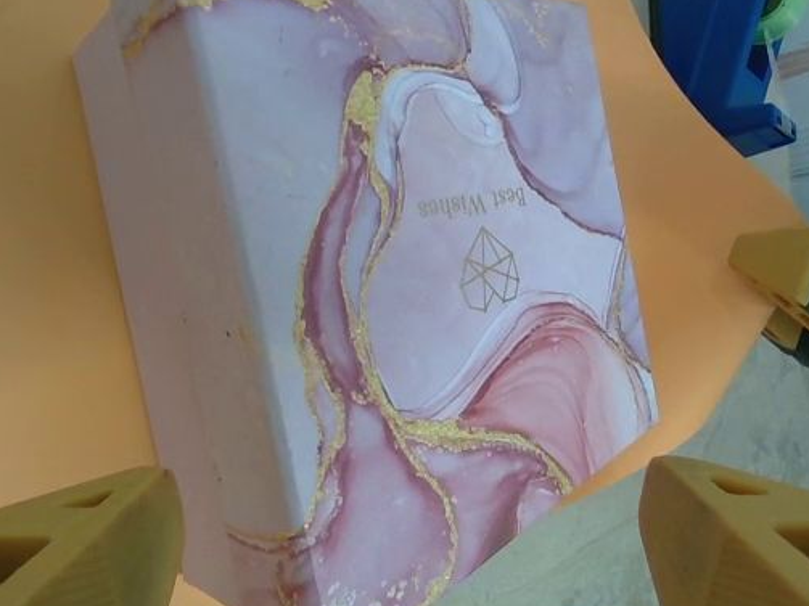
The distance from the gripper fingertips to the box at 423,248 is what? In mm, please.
67 millimetres
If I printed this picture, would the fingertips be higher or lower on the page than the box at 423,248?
lower
